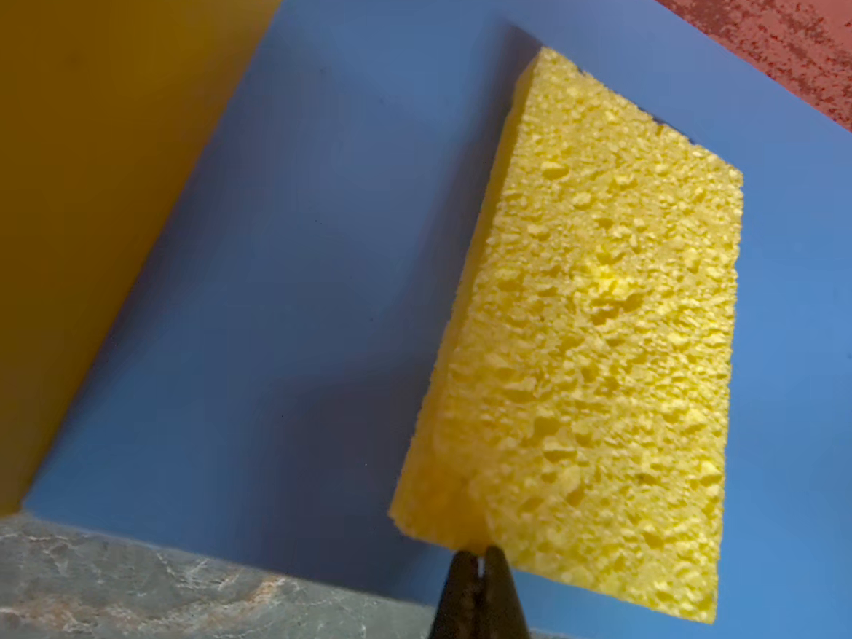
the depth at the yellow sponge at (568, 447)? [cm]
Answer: Roughly 10.8cm from the viewpoint.
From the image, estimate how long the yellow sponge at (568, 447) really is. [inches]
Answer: It's about 4.7in long.
